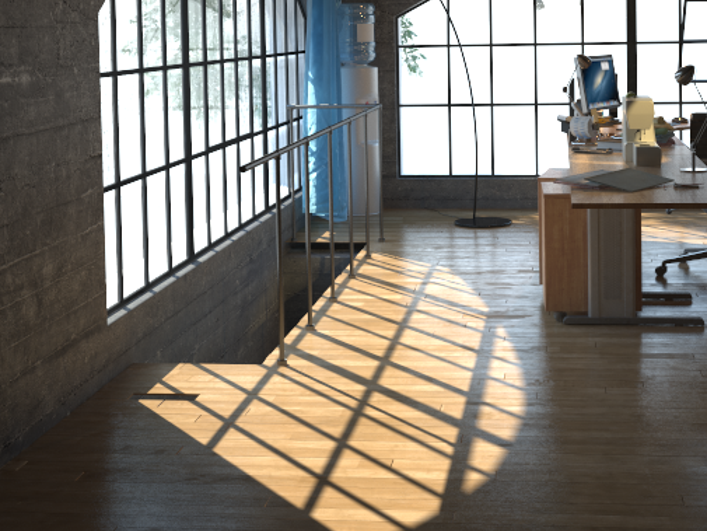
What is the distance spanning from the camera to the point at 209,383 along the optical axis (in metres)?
4.75

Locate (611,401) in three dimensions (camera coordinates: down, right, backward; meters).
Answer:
(0.47, 0.90, -4.36)

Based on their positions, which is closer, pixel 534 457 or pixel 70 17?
pixel 534 457

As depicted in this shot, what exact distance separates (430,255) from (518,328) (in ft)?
5.76

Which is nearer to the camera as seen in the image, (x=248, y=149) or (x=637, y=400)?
(x=637, y=400)

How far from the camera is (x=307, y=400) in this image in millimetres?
4500

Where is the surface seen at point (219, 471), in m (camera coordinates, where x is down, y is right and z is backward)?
(0.60, -0.39, -3.84)

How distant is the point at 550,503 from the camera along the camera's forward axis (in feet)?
11.5

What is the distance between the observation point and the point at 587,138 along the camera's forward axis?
18.9 feet

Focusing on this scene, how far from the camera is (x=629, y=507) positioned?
136 inches

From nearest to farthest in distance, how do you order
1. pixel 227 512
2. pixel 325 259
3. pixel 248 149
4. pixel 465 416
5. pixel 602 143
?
1. pixel 227 512
2. pixel 465 416
3. pixel 602 143
4. pixel 325 259
5. pixel 248 149

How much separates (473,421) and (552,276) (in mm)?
1395

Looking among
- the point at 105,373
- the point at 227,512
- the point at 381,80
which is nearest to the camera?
the point at 227,512

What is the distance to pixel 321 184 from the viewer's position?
790cm

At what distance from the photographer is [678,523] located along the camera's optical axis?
131 inches

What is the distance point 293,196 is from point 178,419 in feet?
11.3

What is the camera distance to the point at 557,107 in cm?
2200

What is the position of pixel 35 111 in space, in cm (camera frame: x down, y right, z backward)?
(-50, -103, -406)

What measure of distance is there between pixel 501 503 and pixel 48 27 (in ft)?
6.95

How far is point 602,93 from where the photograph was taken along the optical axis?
6831 millimetres

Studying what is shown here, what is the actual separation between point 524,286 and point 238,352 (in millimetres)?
1557

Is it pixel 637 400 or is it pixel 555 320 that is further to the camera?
pixel 555 320

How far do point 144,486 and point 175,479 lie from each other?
0.31 feet
